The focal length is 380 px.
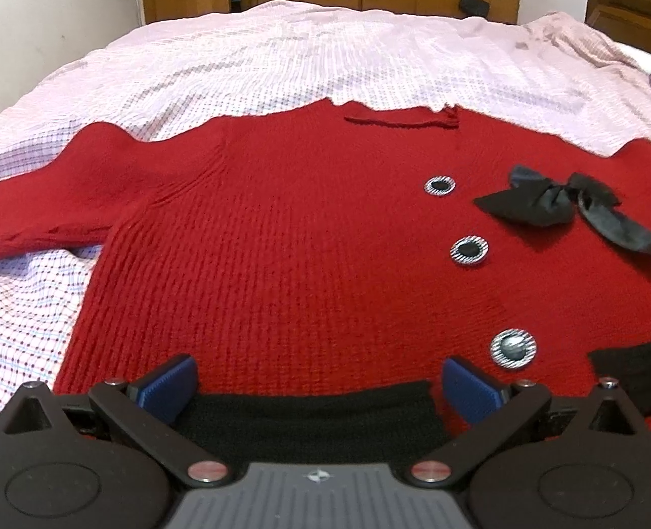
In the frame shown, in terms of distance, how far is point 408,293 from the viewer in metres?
0.197

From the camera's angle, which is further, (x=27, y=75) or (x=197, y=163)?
(x=27, y=75)

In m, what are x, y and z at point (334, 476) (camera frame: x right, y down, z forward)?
(0.002, 0.037, 0.059)

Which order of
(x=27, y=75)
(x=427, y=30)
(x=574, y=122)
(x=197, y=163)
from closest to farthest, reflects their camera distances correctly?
(x=197, y=163) < (x=574, y=122) < (x=427, y=30) < (x=27, y=75)

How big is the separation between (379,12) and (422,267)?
1.263 m

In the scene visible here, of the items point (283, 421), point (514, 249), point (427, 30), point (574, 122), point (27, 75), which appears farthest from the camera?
point (27, 75)

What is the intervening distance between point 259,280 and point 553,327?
0.528ft

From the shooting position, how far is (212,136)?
12.43 inches

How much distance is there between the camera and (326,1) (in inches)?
86.77

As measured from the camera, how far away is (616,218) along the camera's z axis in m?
0.240

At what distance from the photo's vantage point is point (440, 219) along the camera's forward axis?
0.799 ft

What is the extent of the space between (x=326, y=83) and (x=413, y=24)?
77.8 cm

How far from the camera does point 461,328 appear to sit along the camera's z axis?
18.1cm

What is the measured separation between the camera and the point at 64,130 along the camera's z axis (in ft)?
0.962

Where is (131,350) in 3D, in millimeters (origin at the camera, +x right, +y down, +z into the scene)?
(-91, 40, 159)

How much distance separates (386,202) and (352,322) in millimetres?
109

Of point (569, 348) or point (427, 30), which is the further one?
point (427, 30)

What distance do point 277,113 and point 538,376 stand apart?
331 millimetres

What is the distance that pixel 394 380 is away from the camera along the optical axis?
16.0 centimetres

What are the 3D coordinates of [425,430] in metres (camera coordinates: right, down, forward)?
(0.039, 0.065, 0.135)

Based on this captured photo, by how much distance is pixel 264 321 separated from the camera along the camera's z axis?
0.589ft

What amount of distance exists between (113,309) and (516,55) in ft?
3.010

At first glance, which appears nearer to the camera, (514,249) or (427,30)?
(514,249)
